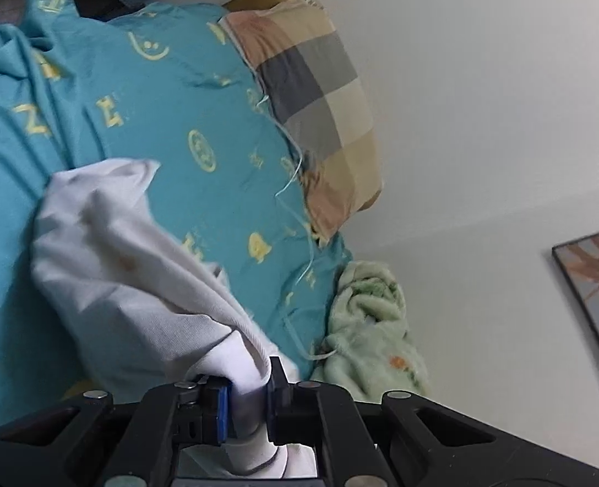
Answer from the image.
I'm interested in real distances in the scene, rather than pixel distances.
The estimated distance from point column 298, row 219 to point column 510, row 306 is seven hundred ninety millimetres.
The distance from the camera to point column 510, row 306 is one thousand two hundred forty-five millimetres.
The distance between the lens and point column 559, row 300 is one thousand one hundred sixty-four millimetres.
